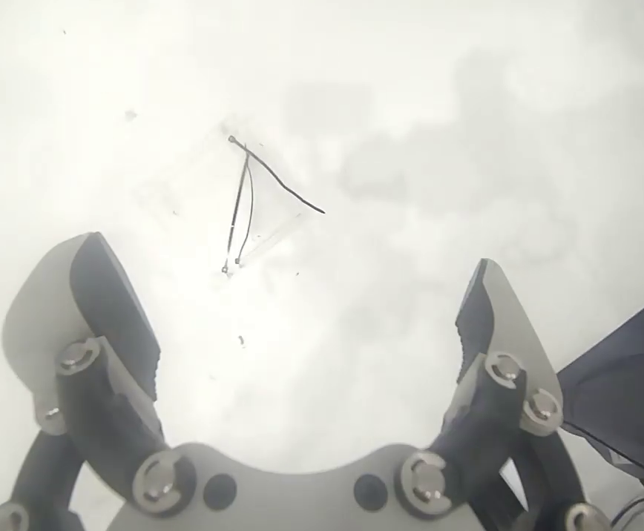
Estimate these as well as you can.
Input: Compare point (379, 10) with point (636, 248): which one is closer to the camera?
Output: Point (379, 10)
Input: Could you estimate how far point (176, 130) is from the camera?
Output: 27.4 cm
Input: Which object has the greater depth, point (426, 377) or point (435, 89)?
Output: Point (426, 377)
Input: Distance of point (228, 276) from the lens?
Output: 30.2 cm
Input: Distance between point (435, 89) and point (379, 10) please
Output: 7.7 cm
Input: Check: point (119, 18) nearer than 10 cm to camera? (yes/no)
Output: No
